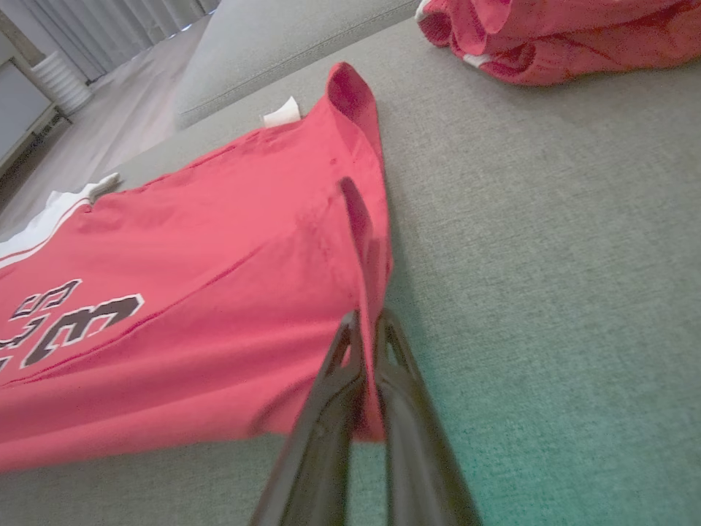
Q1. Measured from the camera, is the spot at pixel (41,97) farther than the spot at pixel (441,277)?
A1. Yes

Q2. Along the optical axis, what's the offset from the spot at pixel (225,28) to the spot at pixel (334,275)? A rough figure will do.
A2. Around -23 inches

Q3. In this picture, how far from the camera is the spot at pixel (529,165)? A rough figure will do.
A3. Around 7 inches

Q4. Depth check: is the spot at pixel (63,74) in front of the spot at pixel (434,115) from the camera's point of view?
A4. No

